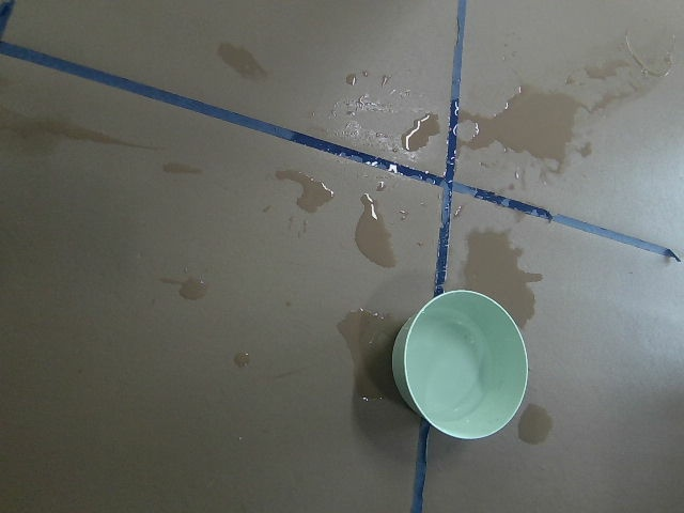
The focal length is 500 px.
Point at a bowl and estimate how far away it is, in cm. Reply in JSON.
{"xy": [460, 355], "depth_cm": 45.2}
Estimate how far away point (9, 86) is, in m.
0.365
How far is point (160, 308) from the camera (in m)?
0.373
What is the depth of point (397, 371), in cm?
40.8
